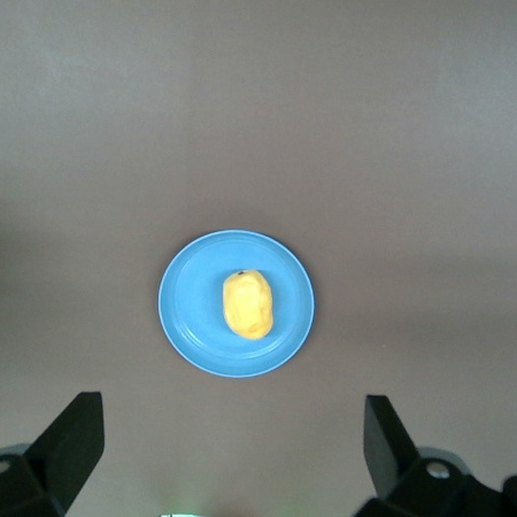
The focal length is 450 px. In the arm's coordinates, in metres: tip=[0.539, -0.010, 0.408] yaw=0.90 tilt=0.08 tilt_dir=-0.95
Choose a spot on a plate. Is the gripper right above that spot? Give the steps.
Plate: at (184, 316)
Spot straight below the gripper: (262, 227)
Offset right in the image: about -0.105 m
Offset up in the image: about -0.117 m
Image right, in the arm's axes = (cos(yaw), sin(yaw)) = (cos(0.90), sin(0.90)) = (0.622, 0.783)
Image up, in the arm's axes = (-sin(yaw), cos(yaw)) = (-0.783, 0.622)
Move = offset right * image right + offset up * image up = -0.105 * (0.622, 0.783) + (-0.117) * (-0.783, 0.622) = (0.026, -0.155) m
Target = tip + move = (0.539, -0.010) + (0.026, -0.155) = (0.565, -0.165) m
Distance to move = sqrt(0.026^2 + (-0.155)^2) = 0.157 m
Lined up (within 0.02 m)? 0.157 >= 0.02, so no
